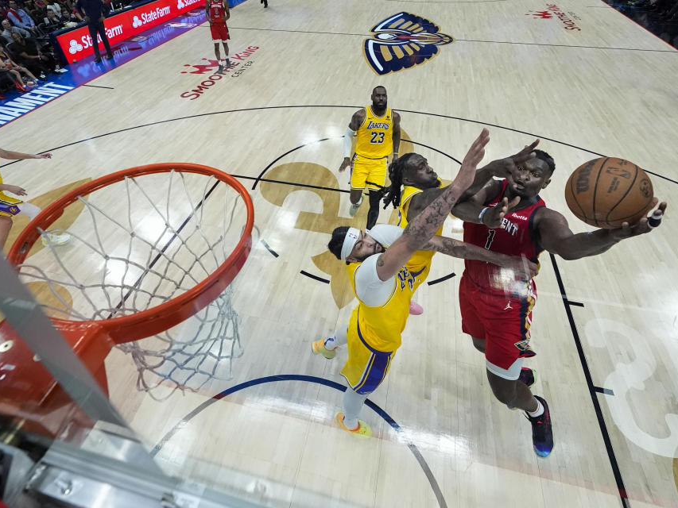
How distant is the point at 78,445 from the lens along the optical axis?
2.51 feet

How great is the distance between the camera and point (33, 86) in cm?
764

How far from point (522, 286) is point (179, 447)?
6.20 ft

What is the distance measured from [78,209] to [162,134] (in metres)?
2.11

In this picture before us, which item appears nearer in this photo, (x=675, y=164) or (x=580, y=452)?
(x=580, y=452)

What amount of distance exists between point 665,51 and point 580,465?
11120 mm

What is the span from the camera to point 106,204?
4595mm

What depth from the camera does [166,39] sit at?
9870 millimetres

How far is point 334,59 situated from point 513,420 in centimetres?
841

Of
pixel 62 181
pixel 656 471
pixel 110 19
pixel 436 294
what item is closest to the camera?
pixel 656 471

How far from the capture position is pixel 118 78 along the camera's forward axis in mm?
7934

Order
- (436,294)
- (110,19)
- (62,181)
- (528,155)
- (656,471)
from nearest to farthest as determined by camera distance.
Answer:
1. (528,155)
2. (656,471)
3. (436,294)
4. (62,181)
5. (110,19)

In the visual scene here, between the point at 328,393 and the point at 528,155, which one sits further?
the point at 328,393

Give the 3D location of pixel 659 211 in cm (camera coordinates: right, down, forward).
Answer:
(120, -16, 141)

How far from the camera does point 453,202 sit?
5.38 ft

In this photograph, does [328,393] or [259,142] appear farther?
[259,142]

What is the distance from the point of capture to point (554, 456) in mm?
2429

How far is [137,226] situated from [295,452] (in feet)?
10.3

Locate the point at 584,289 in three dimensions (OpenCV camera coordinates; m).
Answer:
(2.33, 0.34, 3.59)

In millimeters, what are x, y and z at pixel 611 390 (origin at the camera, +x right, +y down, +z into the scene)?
(2018, 1009, 2794)

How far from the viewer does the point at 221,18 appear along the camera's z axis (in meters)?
7.49

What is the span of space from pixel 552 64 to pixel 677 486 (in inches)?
346

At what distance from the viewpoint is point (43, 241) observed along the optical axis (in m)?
2.89
